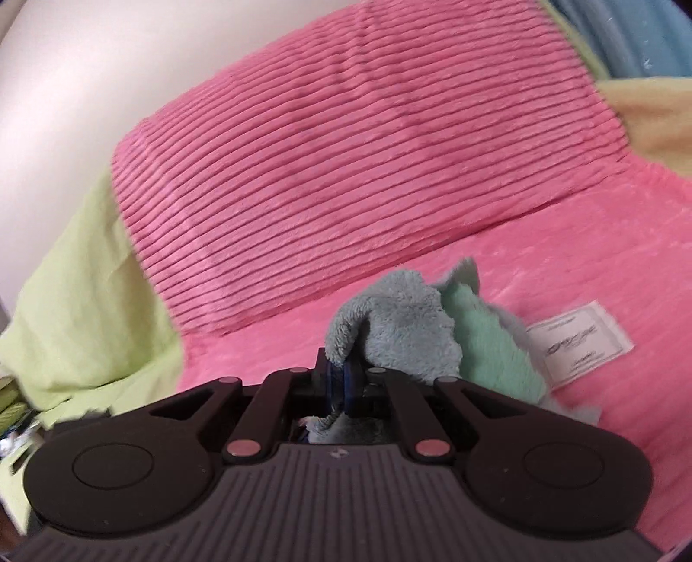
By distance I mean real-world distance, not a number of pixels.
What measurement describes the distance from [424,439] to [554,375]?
17.0 cm

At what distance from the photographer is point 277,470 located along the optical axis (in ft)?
0.166

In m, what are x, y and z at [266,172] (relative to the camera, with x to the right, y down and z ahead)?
(-0.111, -0.158, 0.399)

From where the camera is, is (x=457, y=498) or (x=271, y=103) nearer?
(x=457, y=498)

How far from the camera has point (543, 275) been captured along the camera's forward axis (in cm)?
27.4

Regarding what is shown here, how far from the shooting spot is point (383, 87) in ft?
1.126

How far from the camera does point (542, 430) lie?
0.057m

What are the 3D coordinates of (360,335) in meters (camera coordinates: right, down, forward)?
(0.004, 0.017, 0.119)

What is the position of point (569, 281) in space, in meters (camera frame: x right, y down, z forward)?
(0.200, -0.009, 0.244)

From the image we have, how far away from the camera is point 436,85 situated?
33.4 cm

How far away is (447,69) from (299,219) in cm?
28.3

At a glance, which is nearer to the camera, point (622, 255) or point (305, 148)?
point (622, 255)

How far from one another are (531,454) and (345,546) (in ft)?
0.131

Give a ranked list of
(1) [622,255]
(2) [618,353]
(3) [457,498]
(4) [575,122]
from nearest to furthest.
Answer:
(3) [457,498]
(2) [618,353]
(1) [622,255]
(4) [575,122]

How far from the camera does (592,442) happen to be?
1.92 inches

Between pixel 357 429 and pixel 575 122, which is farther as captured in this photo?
pixel 575 122

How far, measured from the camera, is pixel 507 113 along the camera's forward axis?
355 millimetres

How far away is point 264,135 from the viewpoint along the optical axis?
0.383 m

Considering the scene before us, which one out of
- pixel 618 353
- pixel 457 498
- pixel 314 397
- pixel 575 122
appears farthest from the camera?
pixel 575 122

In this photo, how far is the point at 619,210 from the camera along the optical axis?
10.83 inches

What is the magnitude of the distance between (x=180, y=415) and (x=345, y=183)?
0.367 meters

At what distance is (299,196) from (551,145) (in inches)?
14.19

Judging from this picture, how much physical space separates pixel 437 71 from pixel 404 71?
4.3cm
